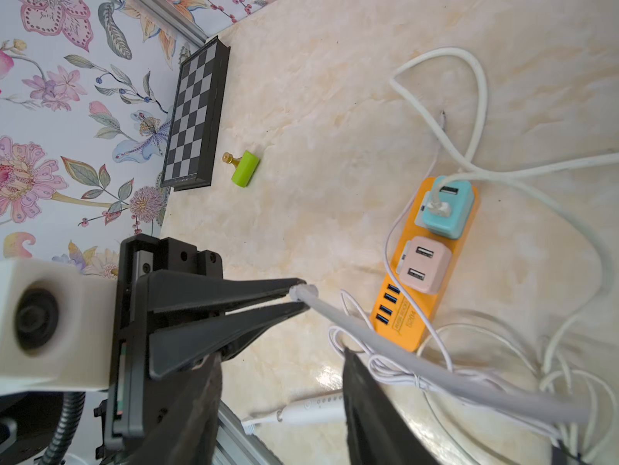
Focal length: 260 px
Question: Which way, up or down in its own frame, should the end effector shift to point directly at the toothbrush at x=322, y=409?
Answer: Down

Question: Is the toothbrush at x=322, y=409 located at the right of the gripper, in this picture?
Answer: Yes

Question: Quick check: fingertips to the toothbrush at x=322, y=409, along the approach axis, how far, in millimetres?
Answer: Roughly 118 millimetres

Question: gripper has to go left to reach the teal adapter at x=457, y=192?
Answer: No

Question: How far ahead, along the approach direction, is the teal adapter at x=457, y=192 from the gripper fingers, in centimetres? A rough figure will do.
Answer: Roughly 13 centimetres

